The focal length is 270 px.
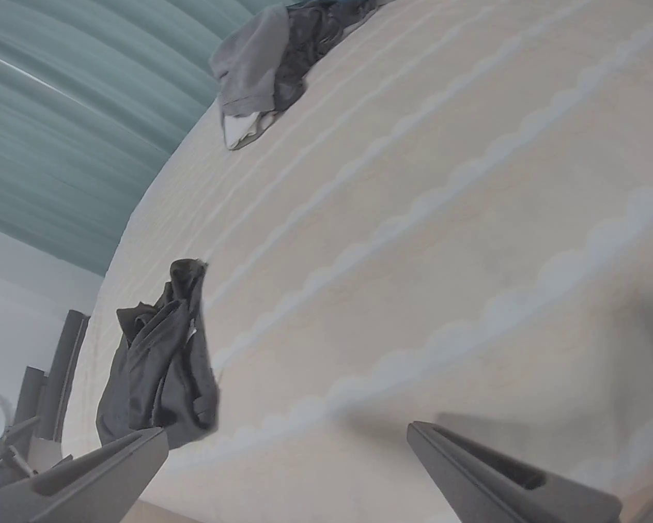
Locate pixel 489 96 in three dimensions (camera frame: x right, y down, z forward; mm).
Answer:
(115, -114, 160)

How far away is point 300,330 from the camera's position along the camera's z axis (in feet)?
0.56

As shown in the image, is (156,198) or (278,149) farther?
(156,198)

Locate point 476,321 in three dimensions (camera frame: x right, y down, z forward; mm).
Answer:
(67, 25, 111)

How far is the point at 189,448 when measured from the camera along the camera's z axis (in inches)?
6.91

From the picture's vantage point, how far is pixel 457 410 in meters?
0.10

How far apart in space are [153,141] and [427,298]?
6.377 feet

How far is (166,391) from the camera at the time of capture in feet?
0.67

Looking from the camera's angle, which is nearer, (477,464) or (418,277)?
(477,464)

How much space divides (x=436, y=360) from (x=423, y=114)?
0.575ft

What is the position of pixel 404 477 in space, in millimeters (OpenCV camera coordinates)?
(38, 91, 93)

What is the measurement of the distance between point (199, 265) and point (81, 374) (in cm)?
85.8

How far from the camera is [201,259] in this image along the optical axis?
328 mm

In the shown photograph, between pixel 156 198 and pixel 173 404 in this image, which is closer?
pixel 173 404

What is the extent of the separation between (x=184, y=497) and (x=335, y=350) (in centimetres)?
19.7

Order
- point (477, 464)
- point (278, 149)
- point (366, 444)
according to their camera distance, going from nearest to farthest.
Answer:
point (477, 464) → point (366, 444) → point (278, 149)

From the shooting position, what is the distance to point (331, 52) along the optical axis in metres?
0.39

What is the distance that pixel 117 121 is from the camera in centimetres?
128.5

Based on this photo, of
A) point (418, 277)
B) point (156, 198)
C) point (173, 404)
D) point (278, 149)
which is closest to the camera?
point (418, 277)

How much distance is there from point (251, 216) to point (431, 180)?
0.19 meters

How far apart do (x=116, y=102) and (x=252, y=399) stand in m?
1.91

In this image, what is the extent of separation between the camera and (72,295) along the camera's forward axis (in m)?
1.81

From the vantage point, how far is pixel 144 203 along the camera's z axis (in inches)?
43.59
